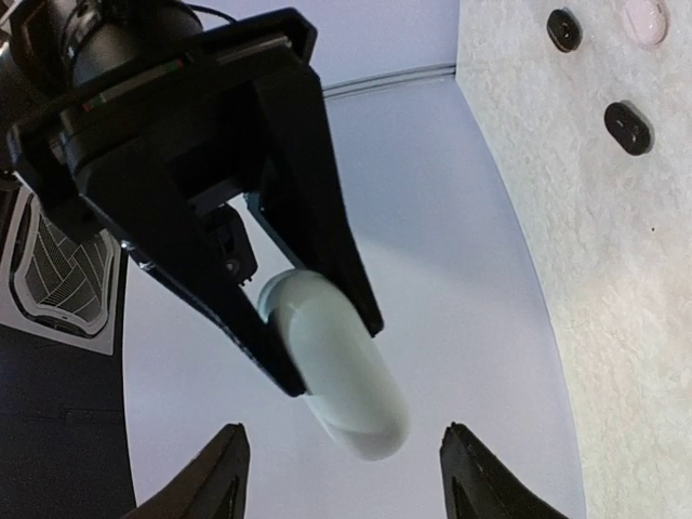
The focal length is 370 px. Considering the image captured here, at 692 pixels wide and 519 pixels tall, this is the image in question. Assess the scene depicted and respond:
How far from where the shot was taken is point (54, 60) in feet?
0.362

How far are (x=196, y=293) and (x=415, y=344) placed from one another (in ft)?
2.079

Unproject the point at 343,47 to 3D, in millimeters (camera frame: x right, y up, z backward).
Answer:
(0, 514, -819)

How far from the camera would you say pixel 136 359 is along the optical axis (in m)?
0.755

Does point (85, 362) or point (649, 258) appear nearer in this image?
point (649, 258)

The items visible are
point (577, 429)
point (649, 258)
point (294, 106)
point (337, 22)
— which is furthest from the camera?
point (337, 22)

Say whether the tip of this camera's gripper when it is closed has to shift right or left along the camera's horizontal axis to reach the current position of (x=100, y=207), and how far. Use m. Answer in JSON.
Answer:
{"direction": "left", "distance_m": 0.054}

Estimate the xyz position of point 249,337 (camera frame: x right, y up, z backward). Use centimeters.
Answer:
(-2.3, -2.1, -8.7)

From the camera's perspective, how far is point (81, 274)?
1.829 meters

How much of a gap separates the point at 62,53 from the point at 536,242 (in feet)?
2.304

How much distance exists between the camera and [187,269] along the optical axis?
79 mm

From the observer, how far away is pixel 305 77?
9.2cm

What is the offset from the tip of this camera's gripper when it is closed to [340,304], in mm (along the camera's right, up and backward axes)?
(-1, 40, -3)

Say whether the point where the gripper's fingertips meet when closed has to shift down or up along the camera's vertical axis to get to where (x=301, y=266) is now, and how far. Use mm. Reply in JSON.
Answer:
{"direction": "up", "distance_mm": 48}

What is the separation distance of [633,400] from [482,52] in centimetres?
66.7

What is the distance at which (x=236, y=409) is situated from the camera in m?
0.679

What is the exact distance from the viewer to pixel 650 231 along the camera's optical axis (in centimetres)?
29.6

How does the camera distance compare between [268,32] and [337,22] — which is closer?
[268,32]

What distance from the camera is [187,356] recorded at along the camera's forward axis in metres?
0.738

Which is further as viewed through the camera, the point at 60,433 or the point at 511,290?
the point at 60,433

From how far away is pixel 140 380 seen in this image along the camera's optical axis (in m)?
0.735

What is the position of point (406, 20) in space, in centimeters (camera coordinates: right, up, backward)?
(15.1, 56.2, -75.6)

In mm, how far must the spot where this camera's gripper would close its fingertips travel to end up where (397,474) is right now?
610

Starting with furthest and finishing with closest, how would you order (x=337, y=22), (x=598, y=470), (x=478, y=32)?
(x=337, y=22)
(x=478, y=32)
(x=598, y=470)

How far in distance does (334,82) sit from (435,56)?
28.3 centimetres

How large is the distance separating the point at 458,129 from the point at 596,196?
495mm

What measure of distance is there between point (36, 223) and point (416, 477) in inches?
83.14
